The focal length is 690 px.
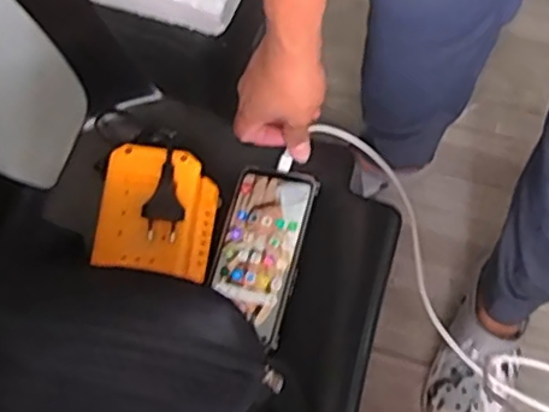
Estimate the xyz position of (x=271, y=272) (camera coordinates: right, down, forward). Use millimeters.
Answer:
(-2, 60, 632)

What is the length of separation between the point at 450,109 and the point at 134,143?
1.564ft

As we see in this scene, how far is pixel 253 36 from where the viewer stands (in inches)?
39.21

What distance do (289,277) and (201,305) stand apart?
225 millimetres

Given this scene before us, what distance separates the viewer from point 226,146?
65.9cm

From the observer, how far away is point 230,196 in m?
0.661

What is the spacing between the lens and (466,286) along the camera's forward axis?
1.013 m

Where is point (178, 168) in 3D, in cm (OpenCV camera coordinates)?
(-8.0, -3.3, 58.3)

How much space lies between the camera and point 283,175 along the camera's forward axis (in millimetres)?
665

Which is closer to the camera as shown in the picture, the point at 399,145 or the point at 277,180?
the point at 277,180

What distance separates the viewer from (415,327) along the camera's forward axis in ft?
3.375

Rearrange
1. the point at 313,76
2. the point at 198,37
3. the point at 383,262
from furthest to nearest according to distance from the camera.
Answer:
the point at 198,37, the point at 383,262, the point at 313,76

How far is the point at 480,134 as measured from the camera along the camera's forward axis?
45.12 inches

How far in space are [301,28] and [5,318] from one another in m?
0.293

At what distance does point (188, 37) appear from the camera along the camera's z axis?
921mm

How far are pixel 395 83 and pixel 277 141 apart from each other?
0.567 ft

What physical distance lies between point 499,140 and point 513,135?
0.085ft

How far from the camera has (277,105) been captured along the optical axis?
590 mm

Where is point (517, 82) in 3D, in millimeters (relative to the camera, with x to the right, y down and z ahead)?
(419, -213, 1167)

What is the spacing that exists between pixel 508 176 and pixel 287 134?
1.976 ft

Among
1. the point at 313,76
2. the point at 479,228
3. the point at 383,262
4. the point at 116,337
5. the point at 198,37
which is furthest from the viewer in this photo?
the point at 479,228

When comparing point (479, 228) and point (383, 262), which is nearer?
point (383, 262)

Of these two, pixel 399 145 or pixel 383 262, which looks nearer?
pixel 383 262
